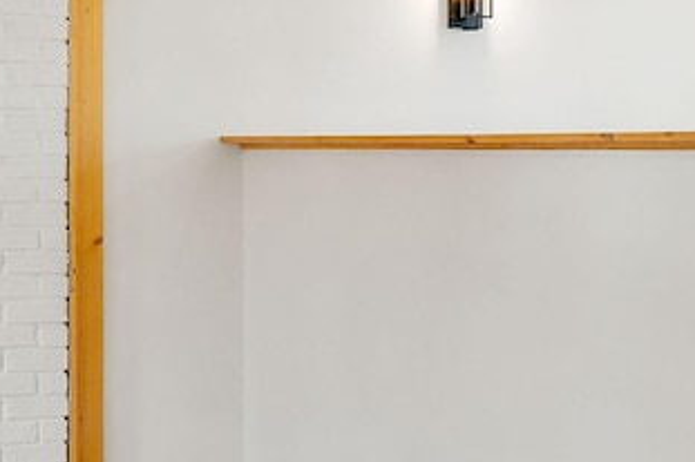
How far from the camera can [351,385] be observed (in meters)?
4.41

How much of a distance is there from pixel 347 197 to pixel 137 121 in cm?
78

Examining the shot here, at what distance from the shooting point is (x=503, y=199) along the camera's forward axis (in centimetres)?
375

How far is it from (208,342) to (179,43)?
0.89 m

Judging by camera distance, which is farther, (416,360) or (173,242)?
(173,242)

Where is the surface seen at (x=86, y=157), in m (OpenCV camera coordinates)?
(-0.75, -0.21, 4.79)

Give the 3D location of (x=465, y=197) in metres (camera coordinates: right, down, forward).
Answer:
(0.27, -0.08, 3.90)

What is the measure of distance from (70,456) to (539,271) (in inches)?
69.5

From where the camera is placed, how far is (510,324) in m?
3.72

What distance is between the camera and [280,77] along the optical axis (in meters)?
5.06

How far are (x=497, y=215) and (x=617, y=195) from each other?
46 cm

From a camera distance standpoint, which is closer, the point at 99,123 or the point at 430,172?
the point at 430,172

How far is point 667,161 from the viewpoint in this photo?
321 centimetres

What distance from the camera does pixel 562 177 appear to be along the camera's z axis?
11.6 feet

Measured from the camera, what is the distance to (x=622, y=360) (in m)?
3.37

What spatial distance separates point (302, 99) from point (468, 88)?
1.89 ft

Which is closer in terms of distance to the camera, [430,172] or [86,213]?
[430,172]

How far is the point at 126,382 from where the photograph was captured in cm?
491

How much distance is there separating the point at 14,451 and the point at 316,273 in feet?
3.26

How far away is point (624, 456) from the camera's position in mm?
3361

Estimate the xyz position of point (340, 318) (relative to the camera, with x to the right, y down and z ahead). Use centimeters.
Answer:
(-2, 23, 447)
